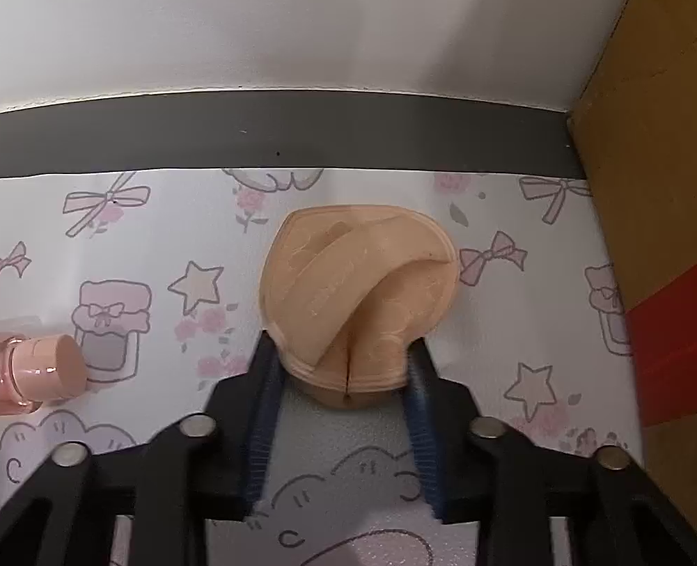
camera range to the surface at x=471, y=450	7.8 centimetres
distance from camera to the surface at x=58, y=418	11.5 centimetres
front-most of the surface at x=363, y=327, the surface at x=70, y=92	the surface at x=363, y=327
